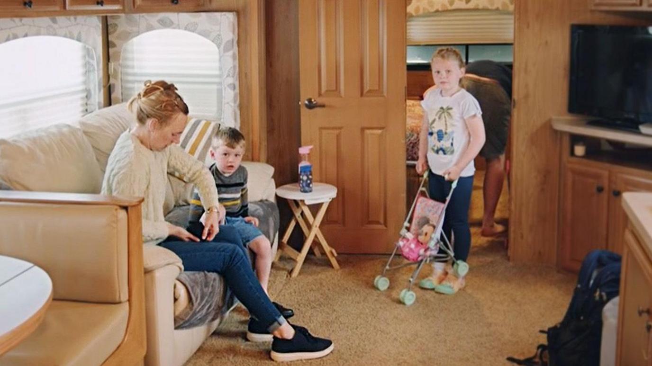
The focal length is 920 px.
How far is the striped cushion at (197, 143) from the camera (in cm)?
489.1
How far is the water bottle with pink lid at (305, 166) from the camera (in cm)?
505.5
